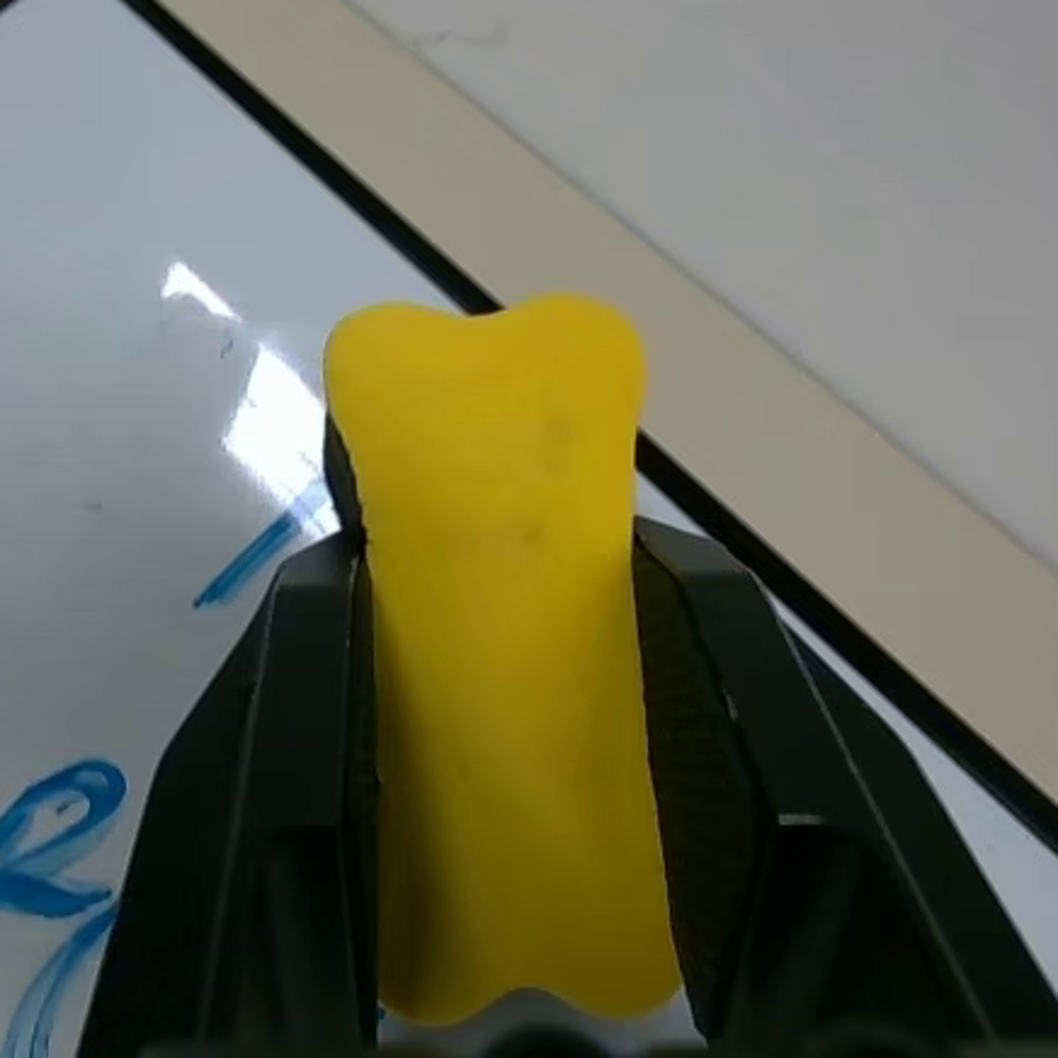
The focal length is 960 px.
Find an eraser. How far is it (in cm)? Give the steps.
Pixel: (508, 624)
Opposite edges: (481, 316), (520, 987)
Apparent size = √((520 - 481)² + (987 - 316)²) = 672 px
Real size ≈ 6.1 cm
Distance from the camera = focal length × real size / apparent size = 960 × 6.1 / 672 = 8.7 cm
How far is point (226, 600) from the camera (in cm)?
12.8
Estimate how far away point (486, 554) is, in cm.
8.7
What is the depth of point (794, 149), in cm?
14.9
